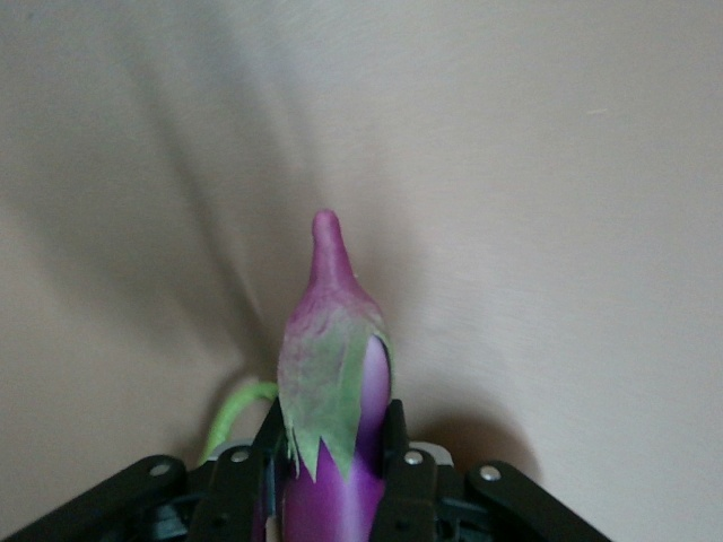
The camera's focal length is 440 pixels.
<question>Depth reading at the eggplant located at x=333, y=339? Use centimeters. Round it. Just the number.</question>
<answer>12</answer>
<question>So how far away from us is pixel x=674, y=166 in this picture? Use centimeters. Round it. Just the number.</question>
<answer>16</answer>
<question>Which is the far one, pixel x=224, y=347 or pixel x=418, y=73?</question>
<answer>pixel x=224, y=347</answer>
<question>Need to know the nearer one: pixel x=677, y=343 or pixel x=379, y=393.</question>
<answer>pixel x=379, y=393</answer>
